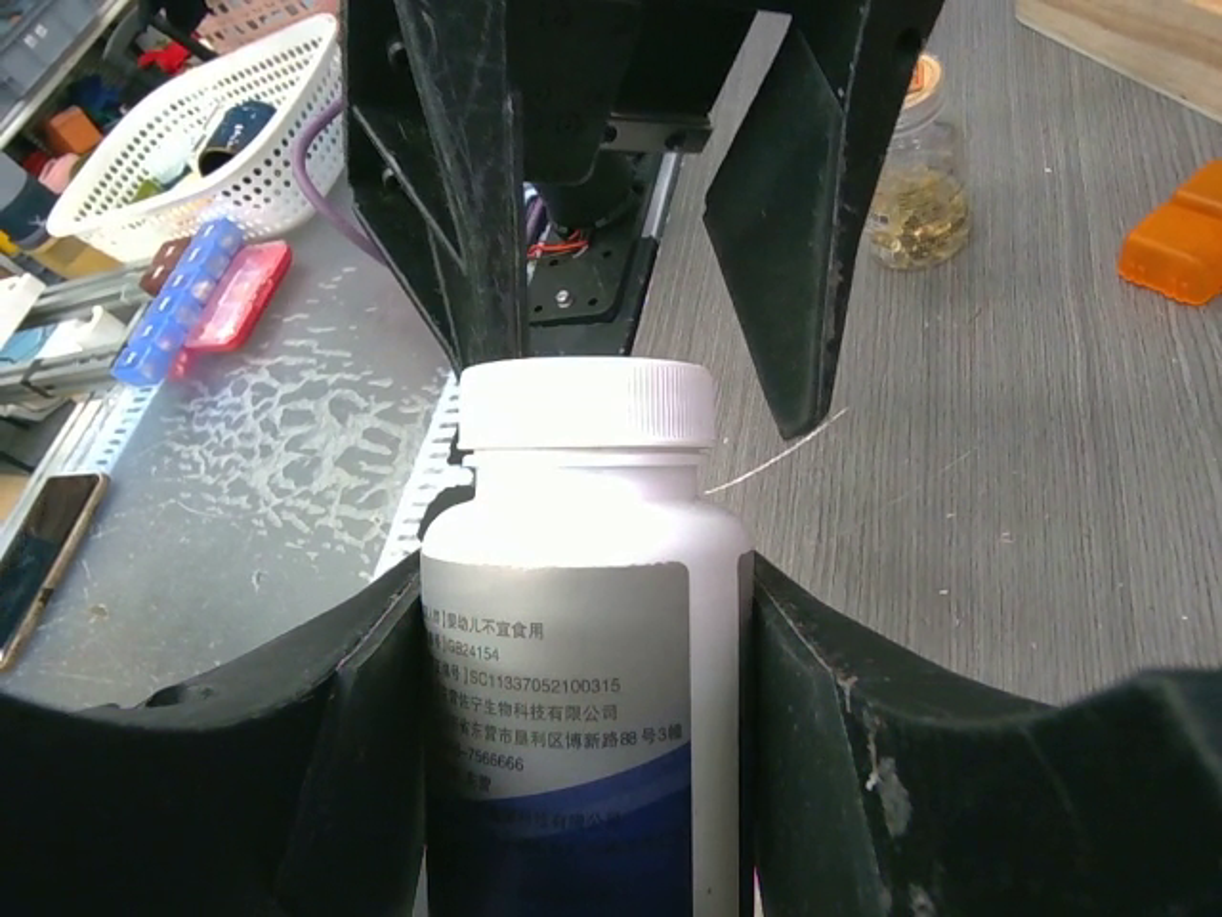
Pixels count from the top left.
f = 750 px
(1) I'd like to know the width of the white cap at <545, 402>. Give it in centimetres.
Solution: about 1.2 cm
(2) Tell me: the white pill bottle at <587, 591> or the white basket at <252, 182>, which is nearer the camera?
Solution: the white pill bottle
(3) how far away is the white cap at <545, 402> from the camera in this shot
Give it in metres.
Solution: about 0.097 m
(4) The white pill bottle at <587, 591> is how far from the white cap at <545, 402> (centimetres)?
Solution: about 2.5 cm
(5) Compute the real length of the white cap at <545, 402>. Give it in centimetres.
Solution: about 3.6 cm
